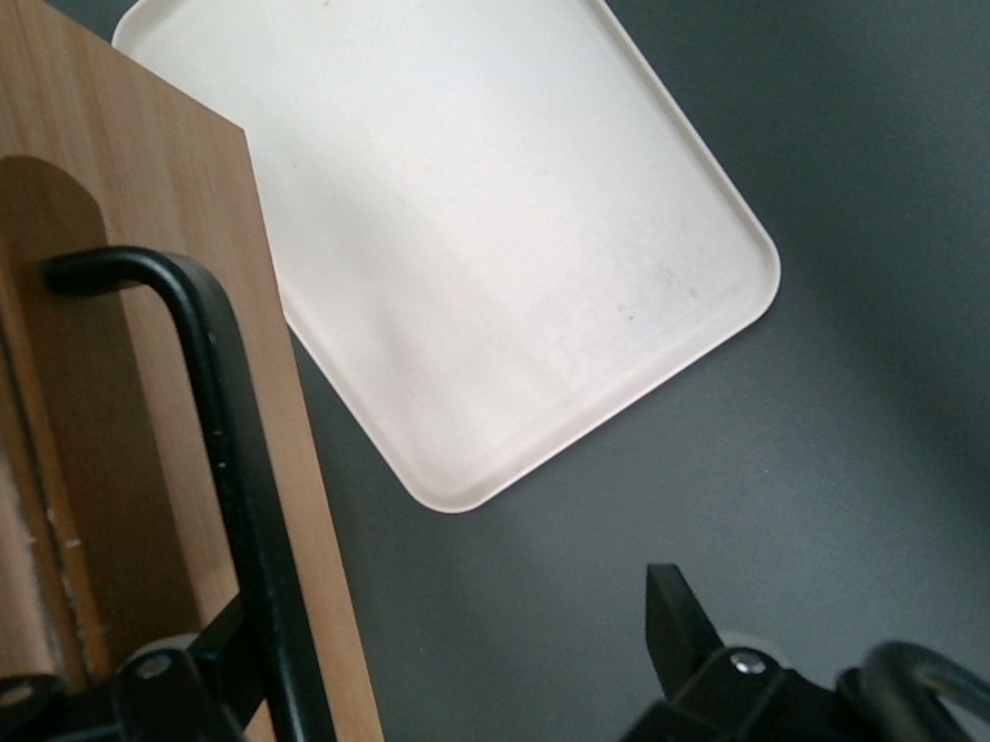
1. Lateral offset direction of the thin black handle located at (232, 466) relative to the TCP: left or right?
left
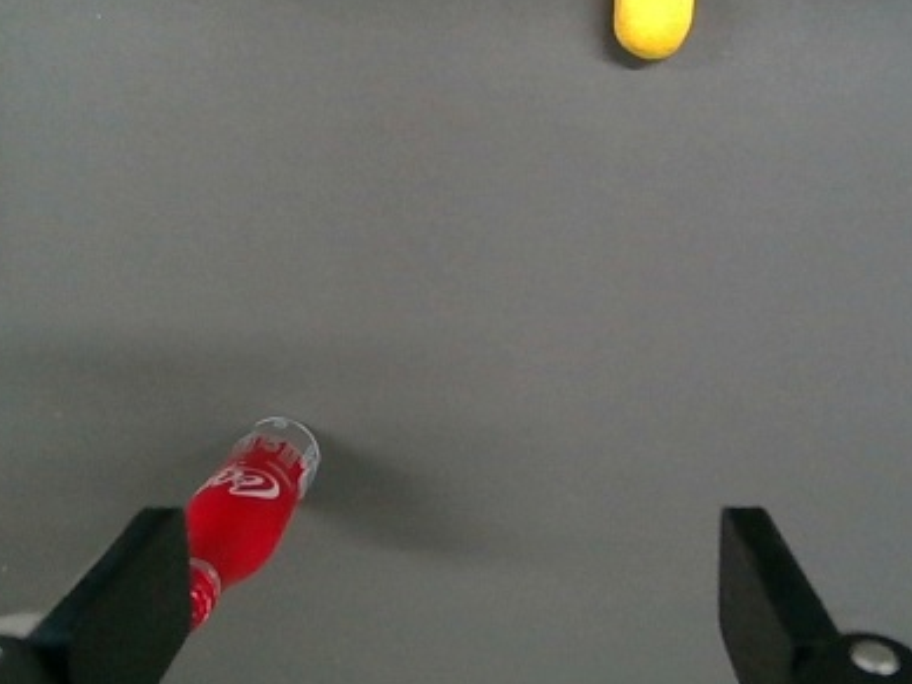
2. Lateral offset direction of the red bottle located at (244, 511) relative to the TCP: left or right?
left
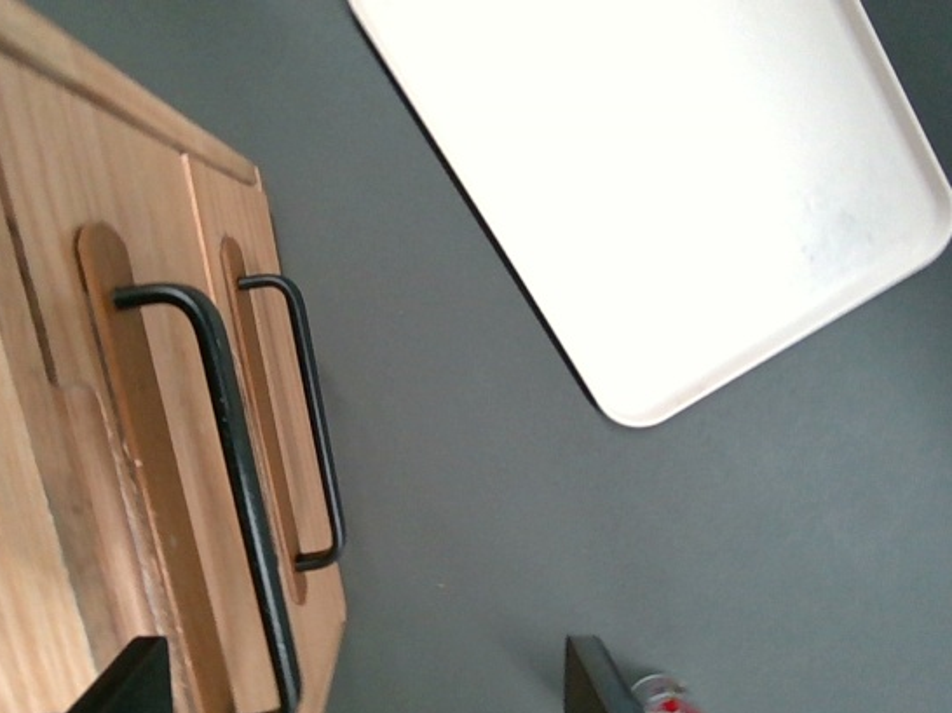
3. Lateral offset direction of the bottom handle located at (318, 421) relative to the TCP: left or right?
left
